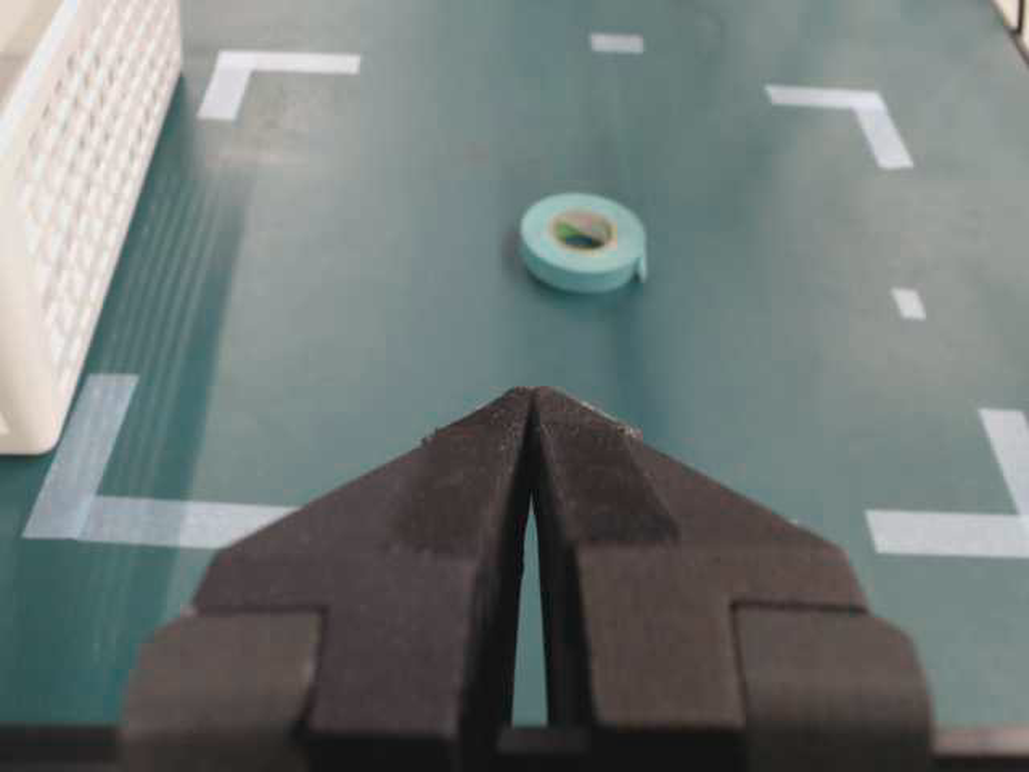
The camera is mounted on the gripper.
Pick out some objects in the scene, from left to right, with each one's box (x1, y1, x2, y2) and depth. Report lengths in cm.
white plastic basket: [0, 0, 182, 454], 36.0 cm
teal tape roll: [521, 193, 646, 293], 44.0 cm

